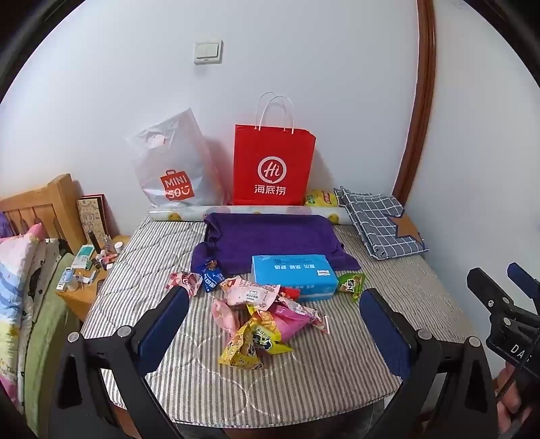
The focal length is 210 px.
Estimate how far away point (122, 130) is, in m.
0.53
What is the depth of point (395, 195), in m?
0.80
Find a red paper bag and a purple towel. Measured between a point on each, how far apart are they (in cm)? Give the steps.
Red paper bag: at (272, 157), depth ≈ 57.5 cm
Purple towel: at (235, 236), depth ≈ 55.1 cm
Gap across the image ≈ 24.7 cm
Depth gap = 57.5 - 55.1 = 2.4 cm
Straight-line distance = √(gap across the image² + depth gap²) = √(24.7² + 2.4²) = 24.8 cm
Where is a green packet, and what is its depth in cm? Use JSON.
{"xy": [349, 282], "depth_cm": 39.0}
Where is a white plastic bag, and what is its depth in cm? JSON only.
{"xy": [175, 171], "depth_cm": 52.0}
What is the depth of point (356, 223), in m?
0.62
